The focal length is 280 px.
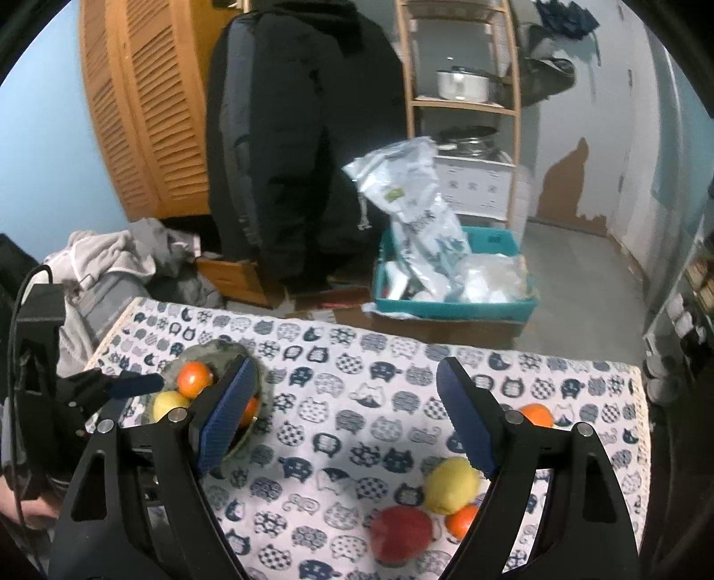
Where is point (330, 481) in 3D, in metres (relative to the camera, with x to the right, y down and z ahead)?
(-0.019, 0.243, 0.286)

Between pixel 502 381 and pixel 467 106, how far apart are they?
631mm

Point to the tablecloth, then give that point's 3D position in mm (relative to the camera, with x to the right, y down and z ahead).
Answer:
(357, 446), at (17, 209, 322)

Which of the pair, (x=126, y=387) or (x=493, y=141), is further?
(x=493, y=141)

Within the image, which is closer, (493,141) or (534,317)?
(493,141)

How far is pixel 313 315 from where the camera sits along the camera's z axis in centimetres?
80.4

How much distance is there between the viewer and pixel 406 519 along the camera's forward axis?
0.655 feet

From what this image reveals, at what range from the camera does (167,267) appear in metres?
0.834

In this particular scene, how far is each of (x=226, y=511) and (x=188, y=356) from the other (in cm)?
28.9

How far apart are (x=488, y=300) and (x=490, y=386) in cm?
22.3

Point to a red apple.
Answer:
(402, 529)

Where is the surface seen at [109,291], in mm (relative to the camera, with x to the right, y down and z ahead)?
(-634, 7, 539)

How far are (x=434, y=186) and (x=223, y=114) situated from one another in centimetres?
53.6

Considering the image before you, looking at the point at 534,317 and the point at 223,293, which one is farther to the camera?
the point at 223,293

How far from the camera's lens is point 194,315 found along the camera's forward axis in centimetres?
53.6

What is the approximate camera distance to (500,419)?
0.071 metres

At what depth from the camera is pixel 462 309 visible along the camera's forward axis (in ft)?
1.667

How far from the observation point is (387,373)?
39.7 centimetres

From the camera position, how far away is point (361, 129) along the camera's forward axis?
53.8 cm
